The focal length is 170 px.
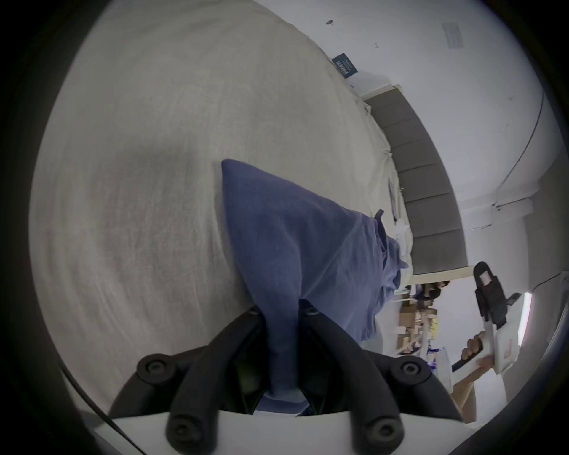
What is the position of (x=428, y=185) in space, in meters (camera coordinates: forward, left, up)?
(0.558, -0.644, 0.191)

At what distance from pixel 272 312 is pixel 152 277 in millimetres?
67

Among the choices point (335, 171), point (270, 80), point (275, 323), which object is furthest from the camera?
point (335, 171)

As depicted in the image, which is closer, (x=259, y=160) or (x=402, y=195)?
(x=259, y=160)

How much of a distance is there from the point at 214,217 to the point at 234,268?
0.106ft

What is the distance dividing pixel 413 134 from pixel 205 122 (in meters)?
0.982

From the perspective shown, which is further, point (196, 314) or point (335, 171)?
point (335, 171)

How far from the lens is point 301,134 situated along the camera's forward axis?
173 millimetres

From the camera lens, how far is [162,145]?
0.230ft

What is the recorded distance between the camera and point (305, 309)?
0.095m

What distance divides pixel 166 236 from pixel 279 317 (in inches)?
2.94

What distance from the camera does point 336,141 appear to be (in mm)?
248

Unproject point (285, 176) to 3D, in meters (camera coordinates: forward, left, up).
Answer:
(0.142, -0.001, 0.045)

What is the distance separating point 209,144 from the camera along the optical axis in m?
0.092

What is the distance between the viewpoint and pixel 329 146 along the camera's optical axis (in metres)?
0.224

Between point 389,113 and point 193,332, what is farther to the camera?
point 389,113

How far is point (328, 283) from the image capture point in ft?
0.430

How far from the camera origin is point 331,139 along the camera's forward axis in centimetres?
23.4

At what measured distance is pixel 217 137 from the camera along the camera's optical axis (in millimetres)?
97

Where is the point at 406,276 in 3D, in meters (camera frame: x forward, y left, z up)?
(0.529, -0.471, -0.188)

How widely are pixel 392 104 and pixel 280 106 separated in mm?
1061

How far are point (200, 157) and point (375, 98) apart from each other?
49.10 inches

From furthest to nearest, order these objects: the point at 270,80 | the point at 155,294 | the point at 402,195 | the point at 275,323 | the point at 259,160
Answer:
the point at 402,195, the point at 270,80, the point at 259,160, the point at 275,323, the point at 155,294
